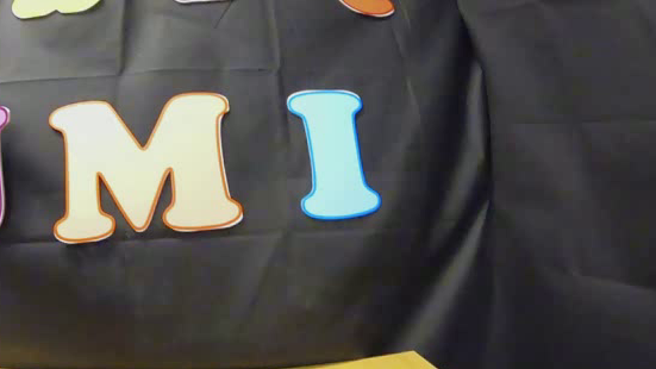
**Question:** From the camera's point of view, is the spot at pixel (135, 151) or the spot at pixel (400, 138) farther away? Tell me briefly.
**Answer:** Farther: the spot at pixel (400, 138)

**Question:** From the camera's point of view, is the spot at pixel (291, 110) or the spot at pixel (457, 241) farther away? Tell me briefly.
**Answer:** Farther: the spot at pixel (457, 241)

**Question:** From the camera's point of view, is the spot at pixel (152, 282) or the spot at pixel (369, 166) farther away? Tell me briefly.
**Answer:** Farther: the spot at pixel (369, 166)

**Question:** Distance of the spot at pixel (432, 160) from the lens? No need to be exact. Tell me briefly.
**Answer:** Maybe 98 centimeters.

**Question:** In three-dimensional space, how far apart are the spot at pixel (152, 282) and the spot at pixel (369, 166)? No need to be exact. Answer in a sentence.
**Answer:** I get 58 centimeters.

